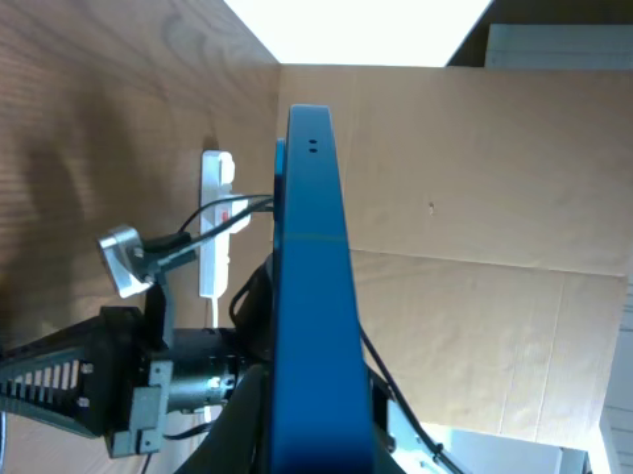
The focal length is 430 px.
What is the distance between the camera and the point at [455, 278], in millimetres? The camera is 955 mm from the point at [455, 278].
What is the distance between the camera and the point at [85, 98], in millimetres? The camera is 322 mm from the point at [85, 98].
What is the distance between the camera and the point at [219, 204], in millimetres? The camera is 552 mm from the point at [219, 204].
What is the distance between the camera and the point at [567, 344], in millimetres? The camera is 936 mm from the point at [567, 344].
